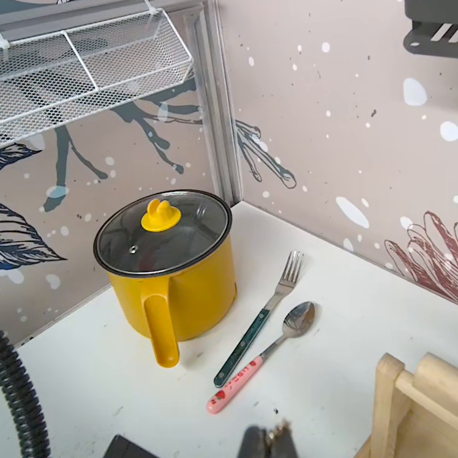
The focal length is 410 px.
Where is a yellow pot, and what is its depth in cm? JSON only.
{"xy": [161, 243], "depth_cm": 48.7}
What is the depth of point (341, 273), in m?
0.61
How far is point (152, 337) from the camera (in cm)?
45.3
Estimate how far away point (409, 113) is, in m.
0.52
